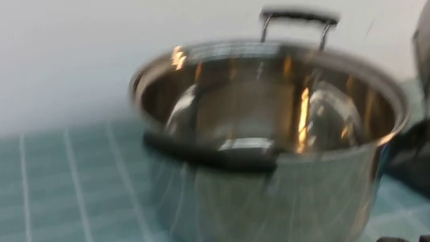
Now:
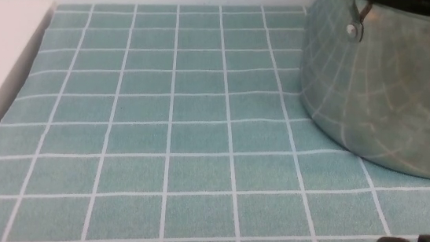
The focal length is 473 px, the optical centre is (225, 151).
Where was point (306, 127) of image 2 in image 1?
[168, 240]
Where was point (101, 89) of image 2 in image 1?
out of view
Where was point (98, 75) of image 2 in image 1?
out of view
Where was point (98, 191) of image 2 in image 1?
out of view
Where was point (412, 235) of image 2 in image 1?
out of view
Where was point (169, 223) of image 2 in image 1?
out of view
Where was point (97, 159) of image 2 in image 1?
out of view
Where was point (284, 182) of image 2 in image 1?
out of view
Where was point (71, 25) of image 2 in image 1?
out of view
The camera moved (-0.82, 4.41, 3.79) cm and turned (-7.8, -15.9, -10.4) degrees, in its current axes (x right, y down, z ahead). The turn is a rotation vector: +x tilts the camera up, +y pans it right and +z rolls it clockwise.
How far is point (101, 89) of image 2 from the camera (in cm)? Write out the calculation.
In image 1: out of view, so can't triangulate
Depth by eye ≈ 44.3 cm
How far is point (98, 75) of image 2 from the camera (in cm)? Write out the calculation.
In image 1: out of view, so can't triangulate
Depth by eye ≈ 46.1 cm
